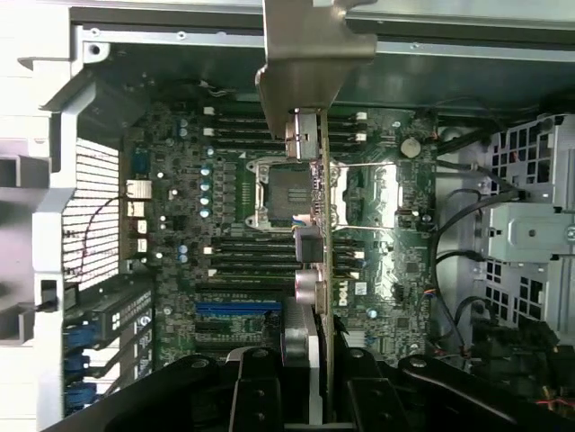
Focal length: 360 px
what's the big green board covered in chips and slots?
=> a computer motherboard
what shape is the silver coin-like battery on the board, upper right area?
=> round
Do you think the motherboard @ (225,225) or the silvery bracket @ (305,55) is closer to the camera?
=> silvery bracket
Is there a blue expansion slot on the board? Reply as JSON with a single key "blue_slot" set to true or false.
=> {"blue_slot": true}
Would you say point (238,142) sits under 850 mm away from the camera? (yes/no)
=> Yes.
